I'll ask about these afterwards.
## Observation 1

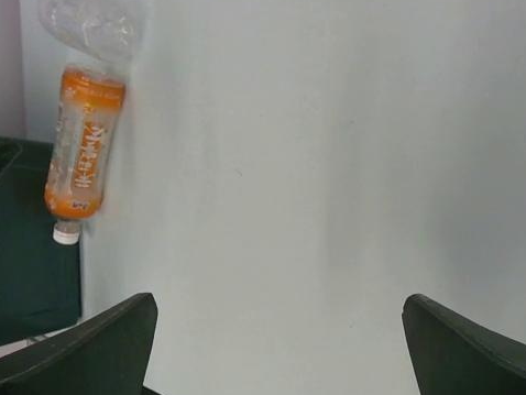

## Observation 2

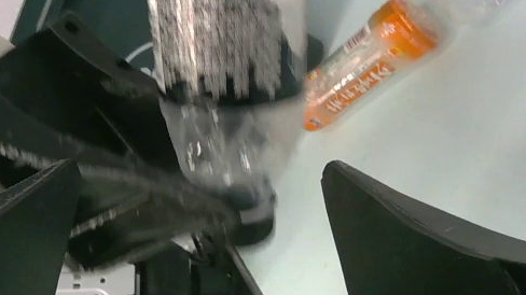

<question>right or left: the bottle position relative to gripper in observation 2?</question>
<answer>right</answer>
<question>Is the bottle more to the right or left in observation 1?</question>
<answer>left</answer>
